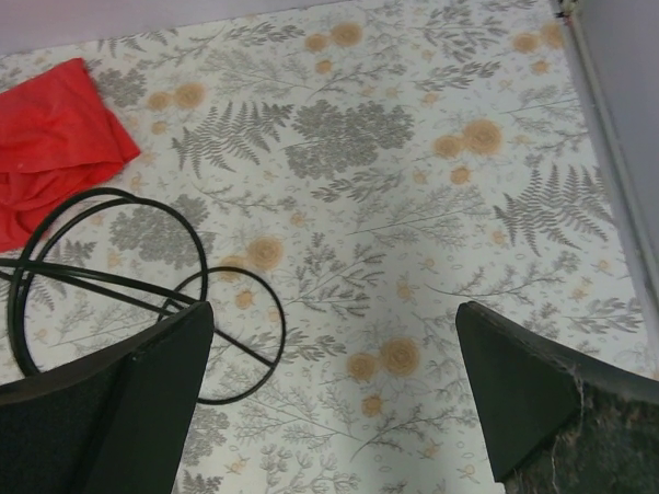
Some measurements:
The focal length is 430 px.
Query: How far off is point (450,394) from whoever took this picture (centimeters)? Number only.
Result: 41.6
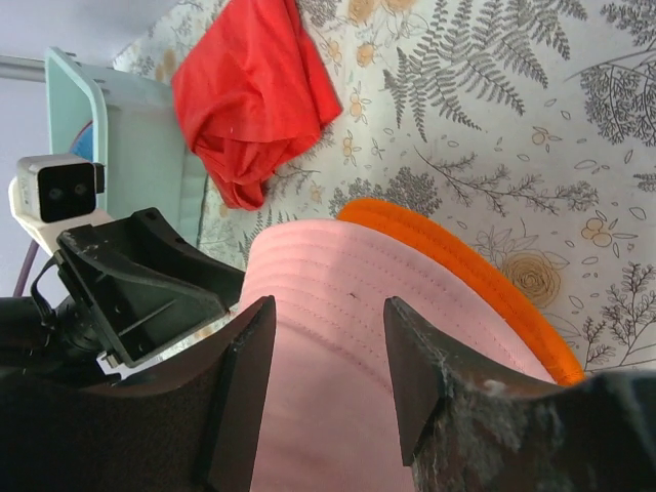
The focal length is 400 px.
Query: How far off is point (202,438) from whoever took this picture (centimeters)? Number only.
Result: 6.9
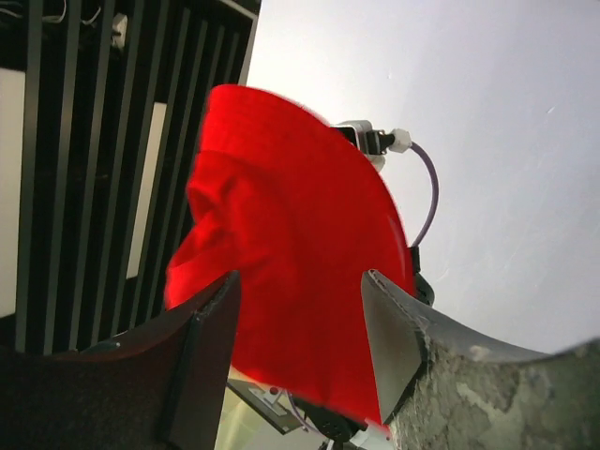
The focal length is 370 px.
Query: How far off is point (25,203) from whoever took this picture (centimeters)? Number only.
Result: 200.9
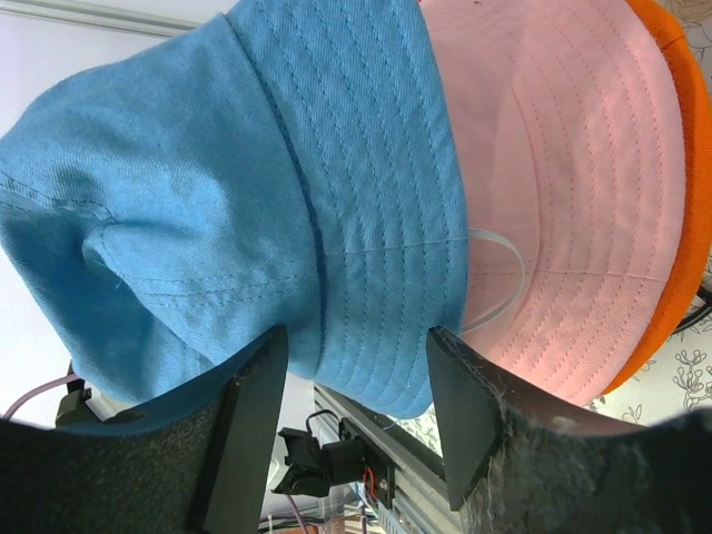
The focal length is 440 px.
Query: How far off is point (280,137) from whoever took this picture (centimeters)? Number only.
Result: 11.6
